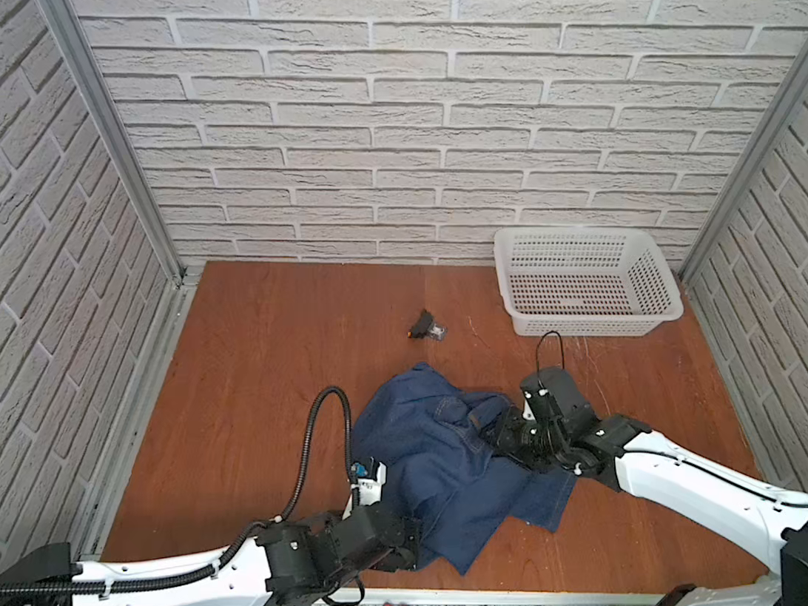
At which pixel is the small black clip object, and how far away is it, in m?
(424, 327), 1.119 m
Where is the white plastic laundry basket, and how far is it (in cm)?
(609, 283), 123.3 cm
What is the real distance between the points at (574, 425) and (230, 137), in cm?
81.3
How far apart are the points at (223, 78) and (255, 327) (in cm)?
48.2
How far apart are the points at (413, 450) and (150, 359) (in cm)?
63.4
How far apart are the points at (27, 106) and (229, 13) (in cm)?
33.0
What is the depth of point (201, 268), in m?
1.25
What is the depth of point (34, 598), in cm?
47.9
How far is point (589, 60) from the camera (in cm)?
91.5
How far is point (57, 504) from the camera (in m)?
0.85
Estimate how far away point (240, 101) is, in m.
0.97
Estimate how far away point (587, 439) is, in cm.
62.7
